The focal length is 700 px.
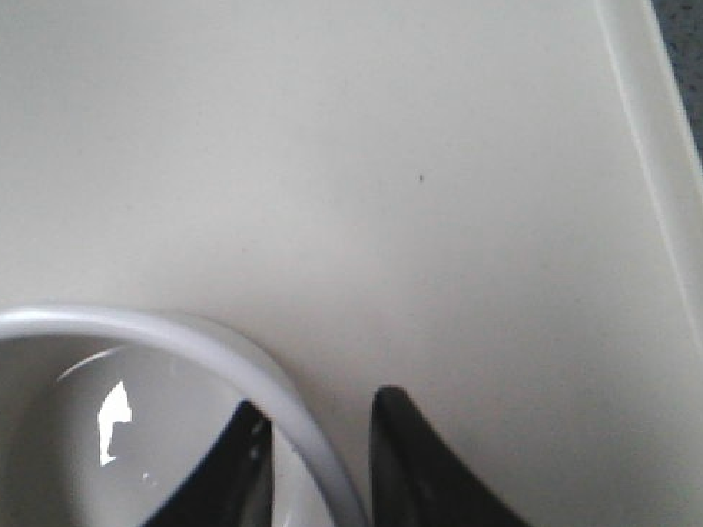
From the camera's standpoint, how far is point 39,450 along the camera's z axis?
0.544ft

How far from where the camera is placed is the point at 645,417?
0.19 metres

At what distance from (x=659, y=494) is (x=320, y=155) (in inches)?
4.92

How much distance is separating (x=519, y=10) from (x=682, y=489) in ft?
0.44

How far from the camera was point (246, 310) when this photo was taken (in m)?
0.18

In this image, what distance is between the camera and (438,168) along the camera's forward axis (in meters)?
0.19

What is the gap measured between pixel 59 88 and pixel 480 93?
11.1cm

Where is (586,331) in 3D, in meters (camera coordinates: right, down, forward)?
(0.062, 0.018, 0.187)

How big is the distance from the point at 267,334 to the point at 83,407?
4.8 cm

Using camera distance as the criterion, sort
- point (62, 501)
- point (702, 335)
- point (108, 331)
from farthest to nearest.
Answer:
point (702, 335) → point (62, 501) → point (108, 331)

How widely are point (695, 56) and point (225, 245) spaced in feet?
0.45

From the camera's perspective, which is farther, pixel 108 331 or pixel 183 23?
pixel 183 23

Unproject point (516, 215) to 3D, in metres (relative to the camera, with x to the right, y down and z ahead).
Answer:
(0.044, -0.013, 0.188)

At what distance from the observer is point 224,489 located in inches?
3.54

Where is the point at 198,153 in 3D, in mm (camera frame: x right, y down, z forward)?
(-40, -29, 182)

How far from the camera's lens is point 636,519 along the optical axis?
18.6 centimetres

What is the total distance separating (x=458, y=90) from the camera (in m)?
0.19

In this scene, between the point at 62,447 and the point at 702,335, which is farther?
the point at 702,335

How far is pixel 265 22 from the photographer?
0.18 meters

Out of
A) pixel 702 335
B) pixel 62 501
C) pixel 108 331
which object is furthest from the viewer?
pixel 702 335

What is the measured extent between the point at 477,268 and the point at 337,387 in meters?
0.05

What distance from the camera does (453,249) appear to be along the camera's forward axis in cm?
18.6
